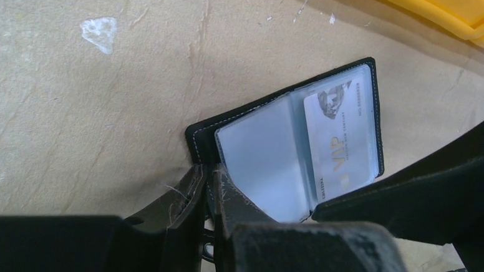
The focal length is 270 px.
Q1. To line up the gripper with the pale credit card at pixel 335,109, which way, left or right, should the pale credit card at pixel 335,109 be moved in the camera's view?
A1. Left

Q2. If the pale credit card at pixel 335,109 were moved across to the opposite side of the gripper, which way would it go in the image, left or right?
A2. Left

